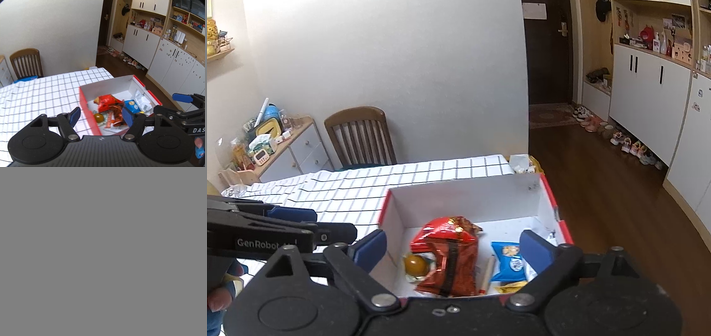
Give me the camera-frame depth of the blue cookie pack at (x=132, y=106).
38.0 centimetres or so.
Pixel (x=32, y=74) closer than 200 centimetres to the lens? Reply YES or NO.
YES
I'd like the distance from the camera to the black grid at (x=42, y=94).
That's 40.9 centimetres.
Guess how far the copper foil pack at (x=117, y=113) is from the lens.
About 31.1 centimetres.
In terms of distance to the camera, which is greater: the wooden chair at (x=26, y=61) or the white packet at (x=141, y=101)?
The wooden chair, by depth.
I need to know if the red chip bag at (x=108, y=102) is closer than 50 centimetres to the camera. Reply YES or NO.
YES
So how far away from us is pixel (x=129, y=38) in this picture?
Roughly 205.6 centimetres from the viewpoint.
